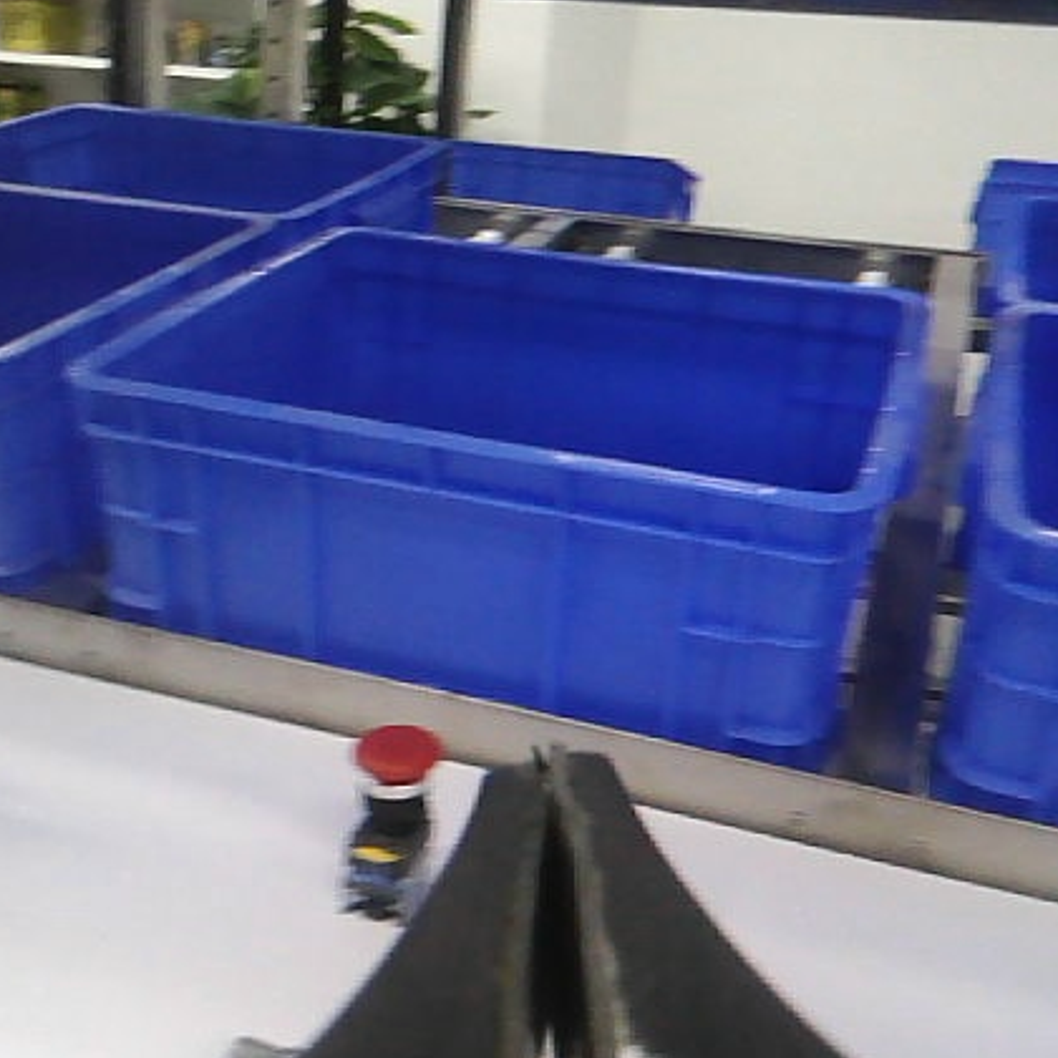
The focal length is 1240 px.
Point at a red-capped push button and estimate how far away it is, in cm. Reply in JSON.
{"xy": [396, 756], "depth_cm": 51.9}
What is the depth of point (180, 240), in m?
0.947
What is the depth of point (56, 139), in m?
1.274
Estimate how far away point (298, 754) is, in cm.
65.7
